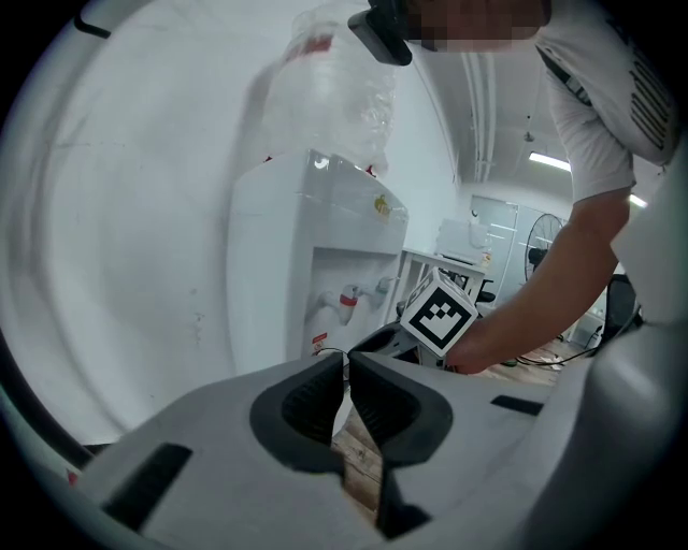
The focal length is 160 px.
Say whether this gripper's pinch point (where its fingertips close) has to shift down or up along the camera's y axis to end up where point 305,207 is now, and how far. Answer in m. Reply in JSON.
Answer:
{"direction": "up", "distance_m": 0.115}

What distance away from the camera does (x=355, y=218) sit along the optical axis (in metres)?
0.198

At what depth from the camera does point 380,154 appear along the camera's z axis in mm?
307

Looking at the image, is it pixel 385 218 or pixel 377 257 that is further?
pixel 377 257

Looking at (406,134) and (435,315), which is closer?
(435,315)

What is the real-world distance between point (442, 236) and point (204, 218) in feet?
3.894

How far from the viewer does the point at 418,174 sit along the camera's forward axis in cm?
103.5

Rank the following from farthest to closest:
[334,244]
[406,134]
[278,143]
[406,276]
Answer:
[406,276], [406,134], [278,143], [334,244]

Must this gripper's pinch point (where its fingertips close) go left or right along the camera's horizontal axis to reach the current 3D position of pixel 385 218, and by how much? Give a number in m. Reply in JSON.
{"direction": "right", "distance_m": 0.061}

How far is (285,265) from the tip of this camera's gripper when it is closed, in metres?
0.103

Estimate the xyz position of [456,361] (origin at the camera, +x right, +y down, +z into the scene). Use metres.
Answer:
(0.132, 0.104, 0.155)

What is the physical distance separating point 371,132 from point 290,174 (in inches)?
9.75

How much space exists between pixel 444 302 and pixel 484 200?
4.102 m

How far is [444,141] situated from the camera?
1369 mm

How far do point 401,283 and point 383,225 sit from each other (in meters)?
1.002

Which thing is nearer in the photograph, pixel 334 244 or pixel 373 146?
pixel 334 244

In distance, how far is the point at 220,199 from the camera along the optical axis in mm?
277

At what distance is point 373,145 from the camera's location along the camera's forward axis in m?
0.283

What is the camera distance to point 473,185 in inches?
106.66

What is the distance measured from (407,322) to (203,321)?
0.426 meters

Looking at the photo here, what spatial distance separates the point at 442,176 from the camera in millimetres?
1484

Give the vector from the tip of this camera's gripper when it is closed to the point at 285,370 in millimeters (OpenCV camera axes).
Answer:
(-38, -3, -36)

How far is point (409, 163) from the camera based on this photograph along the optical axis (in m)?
0.891

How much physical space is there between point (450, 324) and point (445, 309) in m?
0.017

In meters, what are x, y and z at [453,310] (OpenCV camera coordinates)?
(0.104, 0.036, 0.135)

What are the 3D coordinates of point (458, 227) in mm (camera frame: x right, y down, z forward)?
(736, -299, 897)

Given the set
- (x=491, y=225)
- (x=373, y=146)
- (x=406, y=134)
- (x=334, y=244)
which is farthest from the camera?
(x=491, y=225)
